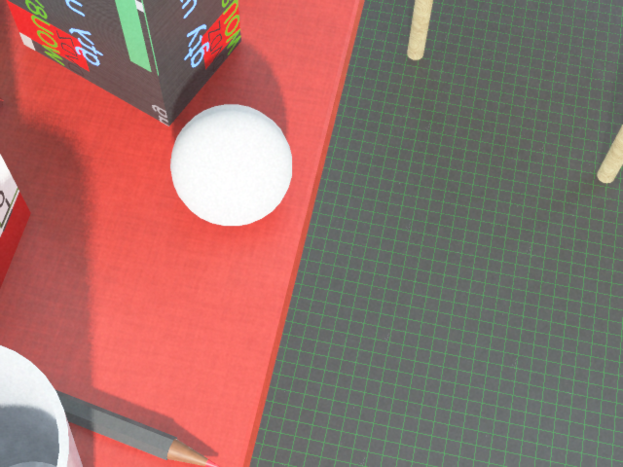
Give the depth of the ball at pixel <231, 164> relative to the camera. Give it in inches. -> 16.9 in
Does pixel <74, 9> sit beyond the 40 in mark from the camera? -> No
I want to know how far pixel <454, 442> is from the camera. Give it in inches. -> 53.7 in
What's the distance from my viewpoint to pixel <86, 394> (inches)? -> 17.1 in
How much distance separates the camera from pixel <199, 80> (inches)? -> 19.8 in
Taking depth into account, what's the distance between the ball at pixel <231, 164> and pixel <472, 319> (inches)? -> 42.0 in
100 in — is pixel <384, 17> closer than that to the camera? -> Yes
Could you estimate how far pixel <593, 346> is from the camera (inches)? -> 56.3 in
